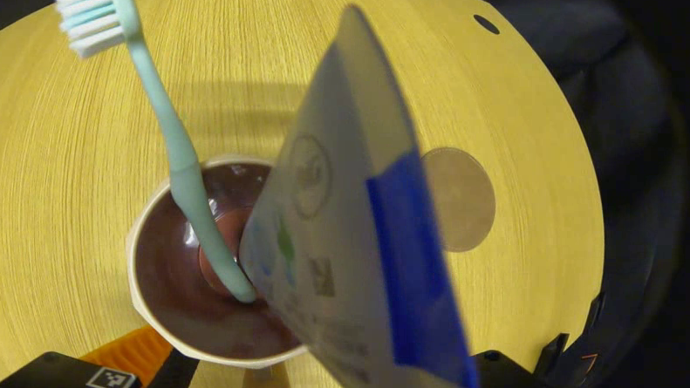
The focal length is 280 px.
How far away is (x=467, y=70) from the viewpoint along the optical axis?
0.33m

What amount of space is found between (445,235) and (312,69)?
0.23 meters

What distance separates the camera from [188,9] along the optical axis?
23.7 cm

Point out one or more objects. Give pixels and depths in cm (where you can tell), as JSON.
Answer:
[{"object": "wooden desktop", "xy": [19, 180]}, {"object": "white-and-blue toothpaste tube", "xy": [350, 248]}, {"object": "round brown coaster", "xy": [459, 199], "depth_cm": 26.9}, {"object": "mint toothbrush", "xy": [162, 109]}, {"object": "beige cup", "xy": [155, 299]}]

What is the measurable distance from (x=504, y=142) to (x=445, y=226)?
0.17 m

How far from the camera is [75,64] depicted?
17.7cm

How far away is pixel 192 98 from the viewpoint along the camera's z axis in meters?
0.21

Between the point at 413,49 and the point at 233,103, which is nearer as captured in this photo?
the point at 233,103

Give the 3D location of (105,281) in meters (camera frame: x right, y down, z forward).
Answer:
(-0.193, 0.084, 0.157)

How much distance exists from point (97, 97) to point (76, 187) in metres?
0.11

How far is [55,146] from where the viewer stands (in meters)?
0.16

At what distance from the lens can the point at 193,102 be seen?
214 millimetres

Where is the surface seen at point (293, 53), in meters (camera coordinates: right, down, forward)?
(-0.045, -0.167, 0.255)

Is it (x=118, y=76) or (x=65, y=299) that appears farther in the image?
(x=118, y=76)

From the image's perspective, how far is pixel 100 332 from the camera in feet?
0.47

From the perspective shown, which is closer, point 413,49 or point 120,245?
point 120,245

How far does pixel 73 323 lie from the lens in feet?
0.43

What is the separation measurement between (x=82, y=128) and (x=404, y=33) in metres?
0.40
